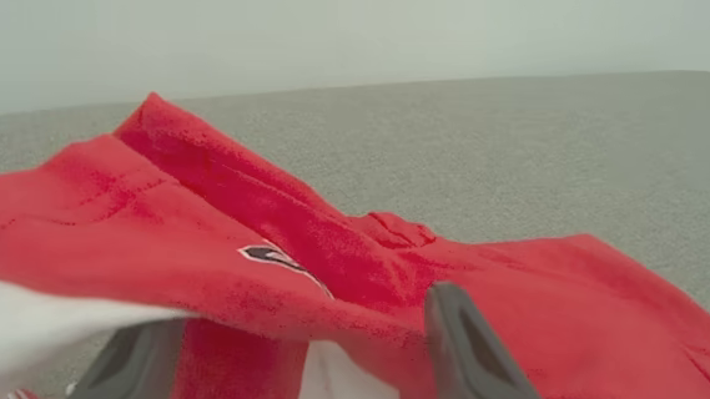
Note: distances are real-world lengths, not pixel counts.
| straight-line distance the point at x=661, y=152 to the point at x=147, y=82 | 41.7 cm. |
| the point at x=358, y=104 depth estimate | 44.8 cm. |
| the point at x=147, y=82 or the point at x=527, y=207 nearer camera | The point at x=527, y=207. |
| the point at x=358, y=104 distance from the point at x=496, y=52 | 25.2 cm. |
